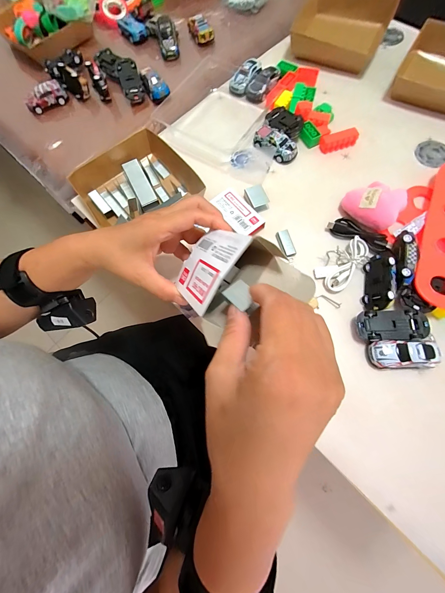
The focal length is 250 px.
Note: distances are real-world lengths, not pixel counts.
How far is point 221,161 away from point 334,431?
1.185 feet

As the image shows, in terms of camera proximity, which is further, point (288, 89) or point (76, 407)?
point (288, 89)

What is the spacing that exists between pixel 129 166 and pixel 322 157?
0.27 m

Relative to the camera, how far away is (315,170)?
348mm

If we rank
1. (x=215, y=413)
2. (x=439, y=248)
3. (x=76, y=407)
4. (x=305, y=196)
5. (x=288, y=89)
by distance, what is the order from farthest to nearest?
(x=288, y=89), (x=305, y=196), (x=439, y=248), (x=76, y=407), (x=215, y=413)

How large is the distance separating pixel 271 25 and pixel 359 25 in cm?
14.6

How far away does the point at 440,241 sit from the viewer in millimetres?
279

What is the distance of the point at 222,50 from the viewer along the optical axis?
426 mm

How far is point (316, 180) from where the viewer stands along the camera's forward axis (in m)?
0.34

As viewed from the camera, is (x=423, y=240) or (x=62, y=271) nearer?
(x=62, y=271)

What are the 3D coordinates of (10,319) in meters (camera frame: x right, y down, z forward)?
(-0.246, 0.027, 0.292)

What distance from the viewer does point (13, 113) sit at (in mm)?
460

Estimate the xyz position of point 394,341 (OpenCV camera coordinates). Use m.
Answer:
(0.173, 0.045, 0.251)

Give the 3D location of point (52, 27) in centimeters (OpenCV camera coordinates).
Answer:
(-28.3, -44.8, 41.7)

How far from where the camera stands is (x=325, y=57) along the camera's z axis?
39.1 cm

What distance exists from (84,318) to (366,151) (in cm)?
42.9

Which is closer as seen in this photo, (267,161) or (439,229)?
(439,229)

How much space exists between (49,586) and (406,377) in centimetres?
32.0

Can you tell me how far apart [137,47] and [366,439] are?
68.4 centimetres

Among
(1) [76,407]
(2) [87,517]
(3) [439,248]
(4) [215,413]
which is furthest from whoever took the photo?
(3) [439,248]

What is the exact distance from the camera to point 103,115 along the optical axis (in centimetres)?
43.6

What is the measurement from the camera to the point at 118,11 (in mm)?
452

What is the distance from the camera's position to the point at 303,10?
43.0cm
